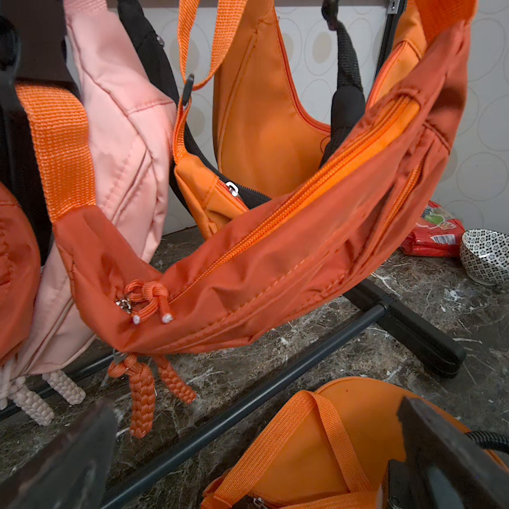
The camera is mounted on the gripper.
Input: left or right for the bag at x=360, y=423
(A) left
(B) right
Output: (B) right
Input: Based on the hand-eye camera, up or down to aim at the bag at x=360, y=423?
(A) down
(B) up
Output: (A) down
